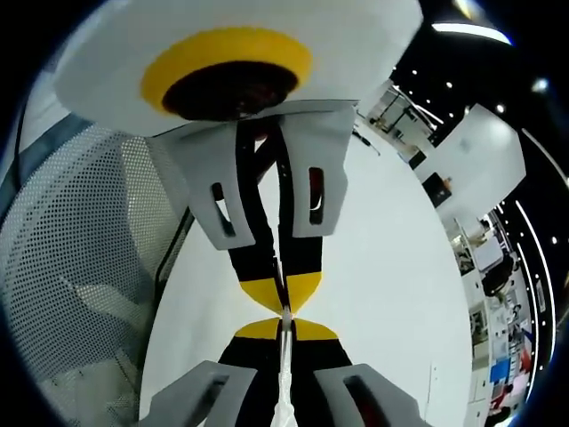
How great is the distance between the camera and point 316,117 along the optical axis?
0.220 feet

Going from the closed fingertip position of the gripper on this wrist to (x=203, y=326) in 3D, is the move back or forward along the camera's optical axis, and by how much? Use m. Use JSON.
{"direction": "forward", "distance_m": 0.044}

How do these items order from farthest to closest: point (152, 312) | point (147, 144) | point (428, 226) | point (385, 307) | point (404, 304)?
point (428, 226) > point (404, 304) > point (385, 307) > point (152, 312) > point (147, 144)

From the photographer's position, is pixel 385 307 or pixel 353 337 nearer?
pixel 353 337

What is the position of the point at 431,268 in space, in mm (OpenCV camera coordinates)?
(506, 142, 495)

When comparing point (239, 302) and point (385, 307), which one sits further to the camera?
point (385, 307)

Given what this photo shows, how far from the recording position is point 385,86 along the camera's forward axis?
3.790 m

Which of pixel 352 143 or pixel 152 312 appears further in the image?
pixel 352 143

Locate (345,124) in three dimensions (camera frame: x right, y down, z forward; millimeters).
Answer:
(26, -44, 69)

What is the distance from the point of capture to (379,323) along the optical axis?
277 millimetres

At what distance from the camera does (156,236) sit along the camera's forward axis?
0.198m

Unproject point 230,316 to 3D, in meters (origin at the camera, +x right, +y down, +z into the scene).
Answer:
(-0.063, 0.103, 0.193)

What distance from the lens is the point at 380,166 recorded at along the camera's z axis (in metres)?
0.748

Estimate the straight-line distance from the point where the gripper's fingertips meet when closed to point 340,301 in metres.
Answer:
0.171

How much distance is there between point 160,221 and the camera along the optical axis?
0.664ft

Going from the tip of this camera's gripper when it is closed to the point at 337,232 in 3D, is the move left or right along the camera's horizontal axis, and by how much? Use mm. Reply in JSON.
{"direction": "right", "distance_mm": 89}

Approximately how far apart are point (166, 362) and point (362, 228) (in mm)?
428

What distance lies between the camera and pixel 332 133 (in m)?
0.072

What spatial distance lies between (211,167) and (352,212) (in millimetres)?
389

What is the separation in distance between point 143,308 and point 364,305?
0.334 metres

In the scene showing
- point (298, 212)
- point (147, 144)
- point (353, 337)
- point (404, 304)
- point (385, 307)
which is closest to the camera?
point (298, 212)

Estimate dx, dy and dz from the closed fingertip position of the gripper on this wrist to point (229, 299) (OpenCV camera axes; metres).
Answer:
(-0.077, 0.030, 0.076)

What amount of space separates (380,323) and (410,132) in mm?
6038

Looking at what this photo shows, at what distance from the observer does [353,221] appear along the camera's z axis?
0.400 meters

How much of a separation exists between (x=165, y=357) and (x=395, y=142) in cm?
605.9

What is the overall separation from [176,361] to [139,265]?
11.7cm

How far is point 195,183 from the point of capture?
0.079 m
